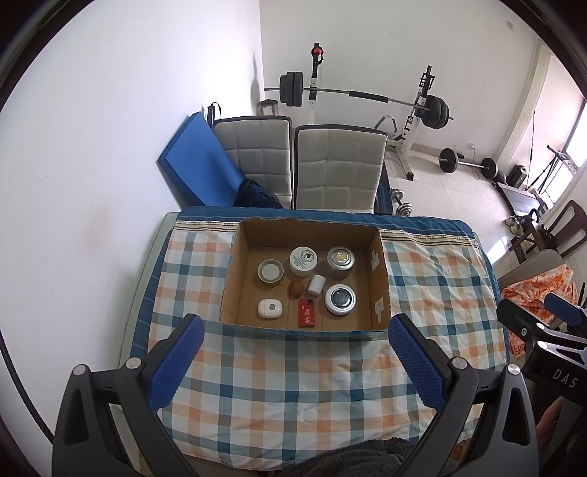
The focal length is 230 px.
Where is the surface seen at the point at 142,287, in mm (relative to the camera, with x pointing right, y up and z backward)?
(-462, -116, -567)

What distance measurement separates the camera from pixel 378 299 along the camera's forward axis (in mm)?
482

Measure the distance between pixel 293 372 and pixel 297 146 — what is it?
0.803 m

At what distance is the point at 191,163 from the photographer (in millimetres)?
742

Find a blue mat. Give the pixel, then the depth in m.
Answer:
[200, 173], 0.799 m

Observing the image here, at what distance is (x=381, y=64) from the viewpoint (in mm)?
1405

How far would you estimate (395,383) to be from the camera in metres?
0.416

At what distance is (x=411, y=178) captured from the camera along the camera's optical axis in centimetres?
190.8

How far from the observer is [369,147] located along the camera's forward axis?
848mm

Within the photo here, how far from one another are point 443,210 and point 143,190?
85.38 inches

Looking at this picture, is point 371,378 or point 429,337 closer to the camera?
point 371,378

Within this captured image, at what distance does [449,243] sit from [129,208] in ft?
3.266

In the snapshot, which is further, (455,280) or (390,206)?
(390,206)

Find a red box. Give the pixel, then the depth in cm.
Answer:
[306, 312], 51.1 cm

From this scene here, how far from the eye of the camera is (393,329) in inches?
4.14

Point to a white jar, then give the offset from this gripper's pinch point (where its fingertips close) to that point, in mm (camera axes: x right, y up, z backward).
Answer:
[303, 259], offset (22, 8, -421)

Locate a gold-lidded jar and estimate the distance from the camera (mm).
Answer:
(340, 259), 530 mm

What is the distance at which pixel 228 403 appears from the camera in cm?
39.8

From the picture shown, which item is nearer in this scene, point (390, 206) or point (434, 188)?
point (390, 206)

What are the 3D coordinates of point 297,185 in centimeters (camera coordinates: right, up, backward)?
(1.4, 29.1, -99.8)

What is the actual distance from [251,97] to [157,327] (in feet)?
5.811

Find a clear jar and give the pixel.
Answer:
(270, 272)

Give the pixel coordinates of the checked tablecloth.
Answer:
(294, 378)
